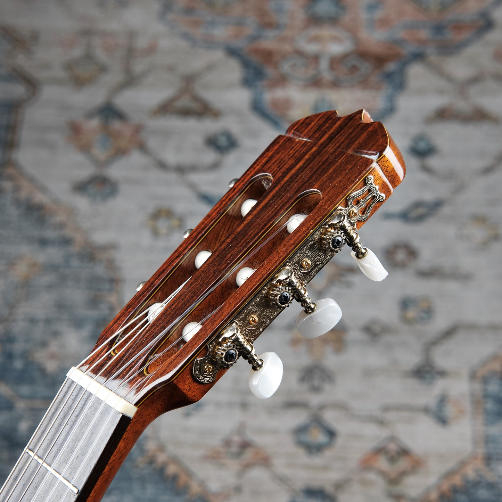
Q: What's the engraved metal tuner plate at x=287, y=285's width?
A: Roughly 2.3cm.
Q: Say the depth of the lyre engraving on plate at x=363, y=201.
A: Roughly 40.4cm.
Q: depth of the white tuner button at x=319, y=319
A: Roughly 41.1cm.
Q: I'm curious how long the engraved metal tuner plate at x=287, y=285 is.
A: Roughly 12.1cm.
